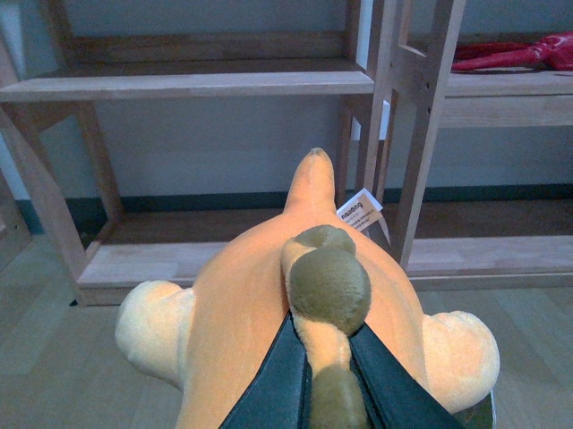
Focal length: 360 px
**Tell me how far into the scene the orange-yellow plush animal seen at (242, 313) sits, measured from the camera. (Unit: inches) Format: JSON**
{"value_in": 4.7}

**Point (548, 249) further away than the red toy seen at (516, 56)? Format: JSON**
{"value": true}

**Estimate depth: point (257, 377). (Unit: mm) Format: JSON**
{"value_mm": 67}

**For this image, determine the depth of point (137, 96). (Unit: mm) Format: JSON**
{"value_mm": 578}

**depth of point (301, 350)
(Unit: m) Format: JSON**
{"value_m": 0.073}

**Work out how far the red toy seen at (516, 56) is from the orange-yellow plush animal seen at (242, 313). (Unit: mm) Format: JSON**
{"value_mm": 765}

